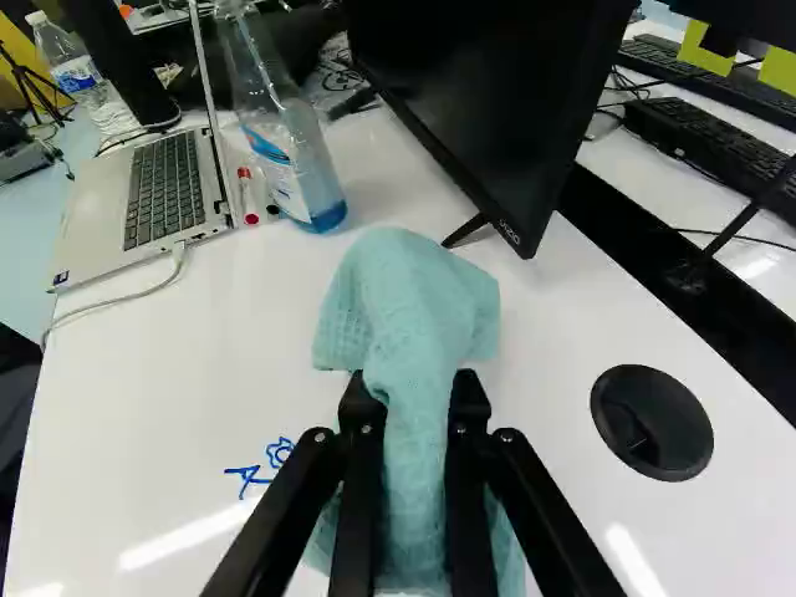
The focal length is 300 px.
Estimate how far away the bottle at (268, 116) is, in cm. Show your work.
Physical size: about 6.6 cm
Opposite edges: (243, 127), (306, 101)
Apparent size = sqrt((306 - 243)^2 + (127 - 101)^2) = 68 px
Distance from the camera = focal length * physical size / apparent size = 300 * 6.6 / 68 = 29.1 cm
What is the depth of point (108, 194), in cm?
43.2
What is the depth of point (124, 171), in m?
0.465
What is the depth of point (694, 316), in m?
0.291
